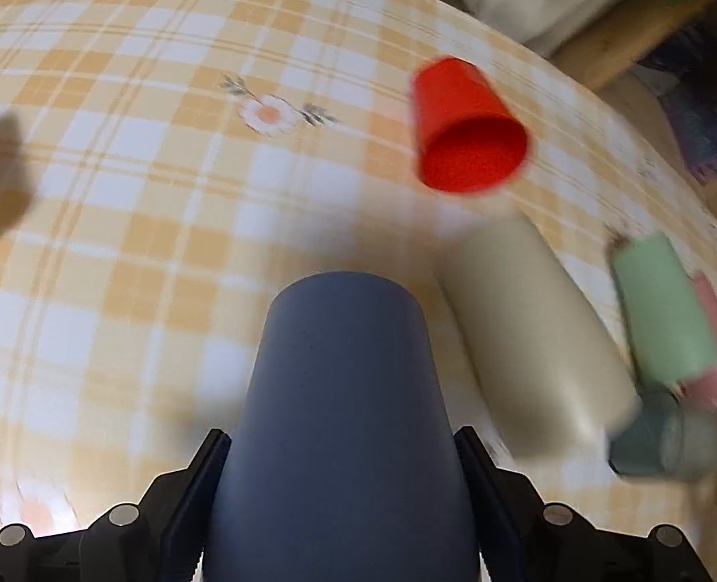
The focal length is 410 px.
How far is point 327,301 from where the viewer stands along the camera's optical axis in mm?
113

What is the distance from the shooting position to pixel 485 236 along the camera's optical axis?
176 millimetres

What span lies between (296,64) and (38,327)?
204mm

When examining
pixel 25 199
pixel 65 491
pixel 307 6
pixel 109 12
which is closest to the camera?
pixel 65 491

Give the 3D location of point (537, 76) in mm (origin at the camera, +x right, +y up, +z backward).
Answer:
(173, 210, -334)

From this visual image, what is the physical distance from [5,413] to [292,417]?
0.14 meters

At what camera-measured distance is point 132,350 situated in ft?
0.49

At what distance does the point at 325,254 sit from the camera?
0.637 ft

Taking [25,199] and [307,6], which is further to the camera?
[307,6]

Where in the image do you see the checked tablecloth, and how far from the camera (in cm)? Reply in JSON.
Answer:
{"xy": [107, 282], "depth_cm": 15.3}

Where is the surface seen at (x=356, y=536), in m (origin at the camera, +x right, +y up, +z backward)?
(0.000, -0.046, -0.068)

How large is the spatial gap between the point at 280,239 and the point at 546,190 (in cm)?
20.2

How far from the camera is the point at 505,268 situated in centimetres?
17.2

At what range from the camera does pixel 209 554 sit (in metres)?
0.07

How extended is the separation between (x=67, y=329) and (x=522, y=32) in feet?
1.52

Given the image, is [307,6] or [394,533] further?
[307,6]

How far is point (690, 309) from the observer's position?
22.0 centimetres

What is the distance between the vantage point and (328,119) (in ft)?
0.72

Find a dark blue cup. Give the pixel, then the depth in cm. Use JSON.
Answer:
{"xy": [342, 484], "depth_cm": 7.6}
